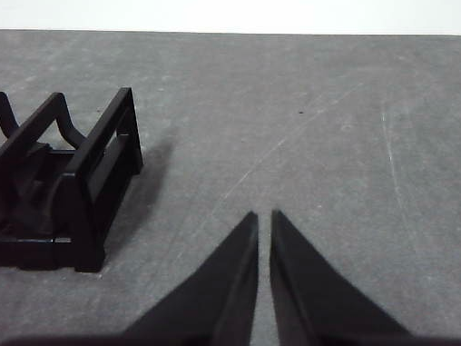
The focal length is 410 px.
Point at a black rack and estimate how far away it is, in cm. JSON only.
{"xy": [43, 204], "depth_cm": 29.3}
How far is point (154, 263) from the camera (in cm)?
27.6
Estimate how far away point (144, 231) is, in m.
0.30
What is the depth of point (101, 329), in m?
0.23
